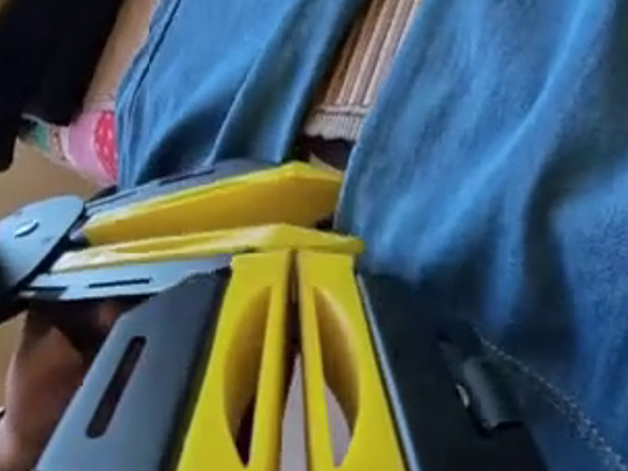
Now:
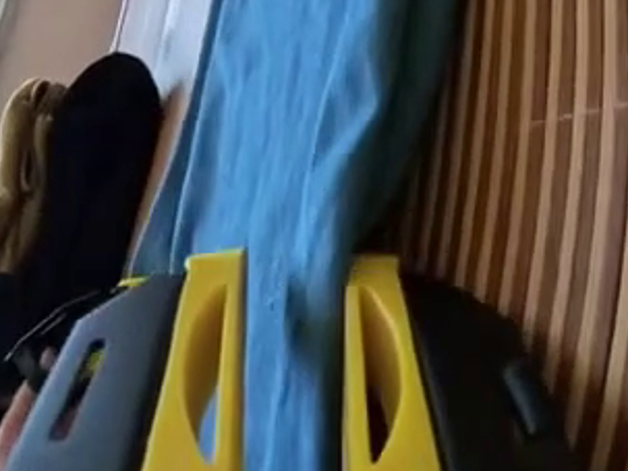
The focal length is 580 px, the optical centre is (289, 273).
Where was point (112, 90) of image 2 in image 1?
out of view
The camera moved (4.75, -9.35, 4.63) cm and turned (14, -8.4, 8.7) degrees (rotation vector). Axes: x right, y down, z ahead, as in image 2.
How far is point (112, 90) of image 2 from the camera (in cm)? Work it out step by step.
Match in image 1: out of view, so can't triangulate
Depth by eye: about 48.9 cm
